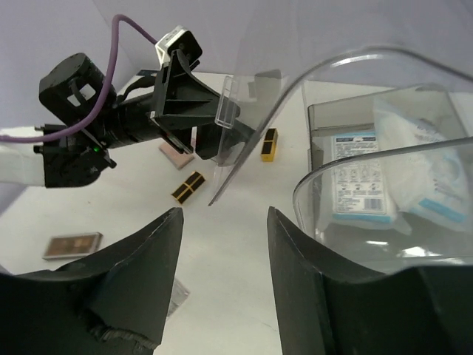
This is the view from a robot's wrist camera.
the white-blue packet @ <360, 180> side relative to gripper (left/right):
right
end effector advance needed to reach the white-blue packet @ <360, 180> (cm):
13
